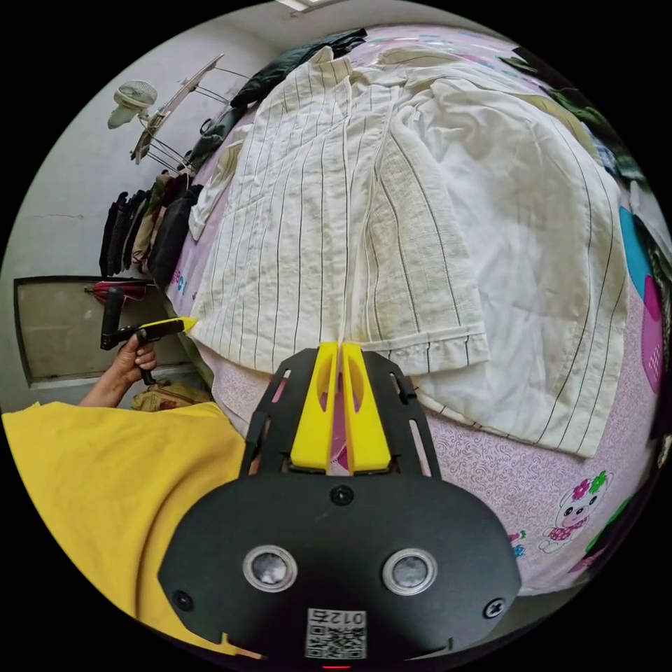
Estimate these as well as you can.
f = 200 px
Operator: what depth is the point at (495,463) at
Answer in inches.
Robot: 4.5
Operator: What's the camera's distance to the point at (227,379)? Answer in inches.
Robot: 11.0
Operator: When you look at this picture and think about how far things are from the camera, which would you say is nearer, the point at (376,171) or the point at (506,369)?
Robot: point at (506,369)
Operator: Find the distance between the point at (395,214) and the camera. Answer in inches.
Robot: 5.5
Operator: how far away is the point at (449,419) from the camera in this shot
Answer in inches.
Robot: 5.3
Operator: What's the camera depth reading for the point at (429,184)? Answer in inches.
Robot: 4.7
